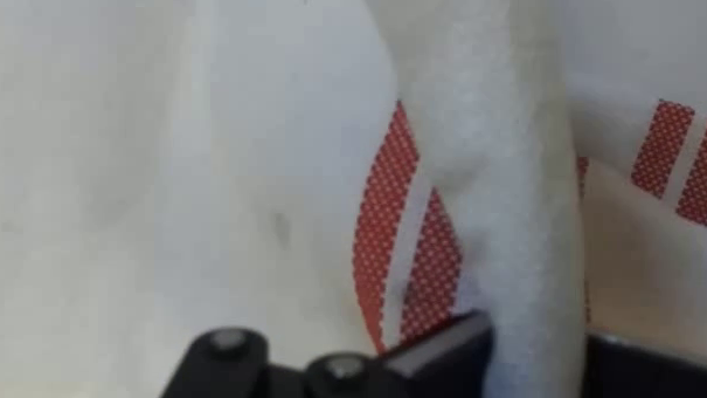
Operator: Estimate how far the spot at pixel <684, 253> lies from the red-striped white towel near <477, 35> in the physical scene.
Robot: 12.2 cm
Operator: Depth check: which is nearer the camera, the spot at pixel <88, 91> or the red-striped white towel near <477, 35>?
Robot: the red-striped white towel near <477, 35>
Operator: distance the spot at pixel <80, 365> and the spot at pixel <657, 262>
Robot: 17.8 cm
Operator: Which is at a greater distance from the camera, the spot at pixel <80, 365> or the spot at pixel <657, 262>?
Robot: the spot at pixel <80, 365>
